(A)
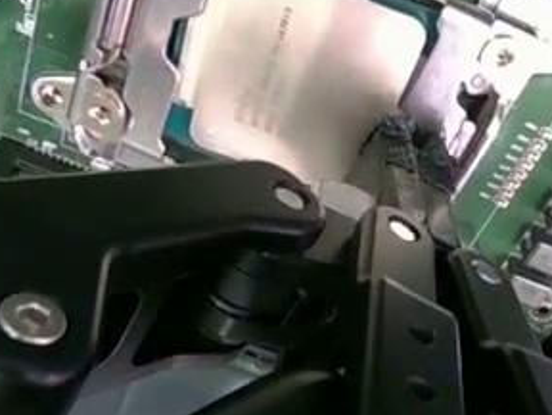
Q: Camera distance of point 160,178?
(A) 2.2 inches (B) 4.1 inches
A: (B)
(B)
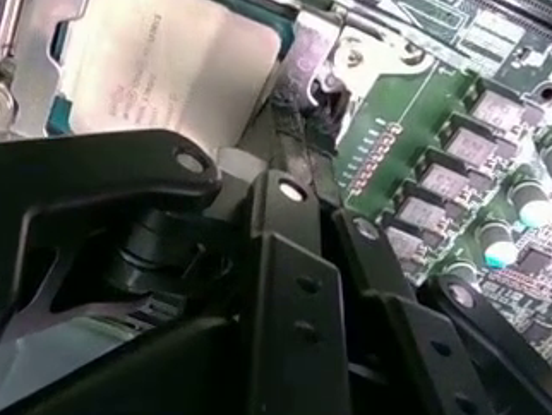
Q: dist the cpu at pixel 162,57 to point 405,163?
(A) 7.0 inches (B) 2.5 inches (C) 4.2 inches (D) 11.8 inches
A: (B)
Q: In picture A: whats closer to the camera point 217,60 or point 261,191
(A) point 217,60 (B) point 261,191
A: (B)
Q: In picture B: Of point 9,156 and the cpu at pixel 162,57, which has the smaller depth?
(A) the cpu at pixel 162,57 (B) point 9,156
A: (B)
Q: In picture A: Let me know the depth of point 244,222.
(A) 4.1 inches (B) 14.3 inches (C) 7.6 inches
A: (A)
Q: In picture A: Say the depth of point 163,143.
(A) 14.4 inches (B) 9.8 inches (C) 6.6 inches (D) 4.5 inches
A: (C)
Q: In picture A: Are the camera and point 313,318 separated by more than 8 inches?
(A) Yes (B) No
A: (B)
